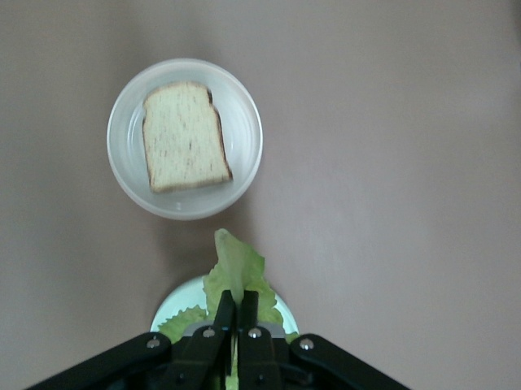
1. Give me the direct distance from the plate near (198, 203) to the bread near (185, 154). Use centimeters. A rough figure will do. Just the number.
7
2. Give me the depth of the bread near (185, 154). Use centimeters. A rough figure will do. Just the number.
41
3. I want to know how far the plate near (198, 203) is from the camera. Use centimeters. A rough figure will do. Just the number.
41
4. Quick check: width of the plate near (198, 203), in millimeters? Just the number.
199
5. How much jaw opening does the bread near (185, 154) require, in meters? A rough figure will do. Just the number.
0.10
